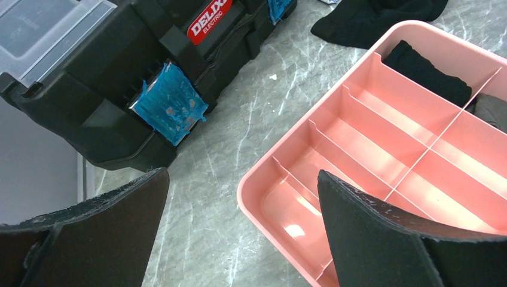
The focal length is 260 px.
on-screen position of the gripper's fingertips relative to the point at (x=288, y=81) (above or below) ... below
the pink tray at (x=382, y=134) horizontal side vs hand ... right
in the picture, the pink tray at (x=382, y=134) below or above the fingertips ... above
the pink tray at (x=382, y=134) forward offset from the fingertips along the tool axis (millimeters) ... 129
